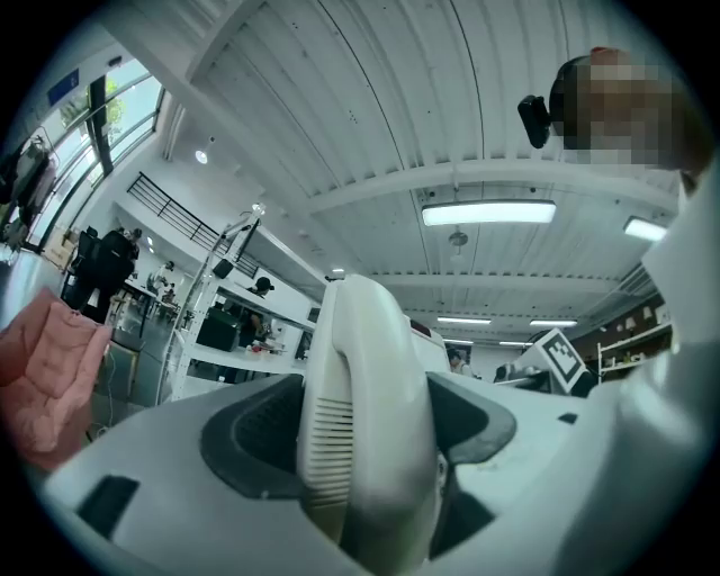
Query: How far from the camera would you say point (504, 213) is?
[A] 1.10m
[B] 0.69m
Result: [A]
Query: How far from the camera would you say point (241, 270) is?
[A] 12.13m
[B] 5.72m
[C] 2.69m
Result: [B]
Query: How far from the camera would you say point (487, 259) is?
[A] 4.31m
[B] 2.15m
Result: [B]
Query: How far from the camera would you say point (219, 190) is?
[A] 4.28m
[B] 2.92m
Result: [A]
